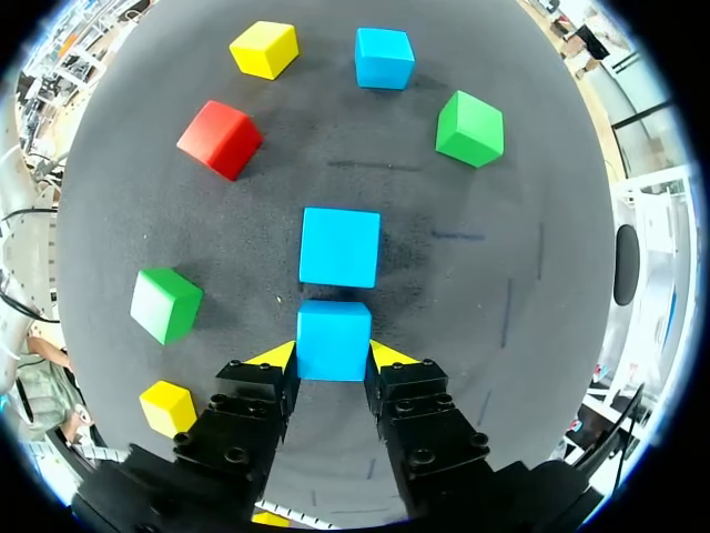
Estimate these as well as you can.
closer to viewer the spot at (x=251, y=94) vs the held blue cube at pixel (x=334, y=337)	The held blue cube at pixel (x=334, y=337).
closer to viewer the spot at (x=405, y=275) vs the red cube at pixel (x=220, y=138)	The red cube at pixel (x=220, y=138).
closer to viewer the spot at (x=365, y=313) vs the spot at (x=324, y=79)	The spot at (x=365, y=313).
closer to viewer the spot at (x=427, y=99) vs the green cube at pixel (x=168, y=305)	The green cube at pixel (x=168, y=305).
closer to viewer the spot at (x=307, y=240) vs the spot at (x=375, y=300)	The spot at (x=307, y=240).
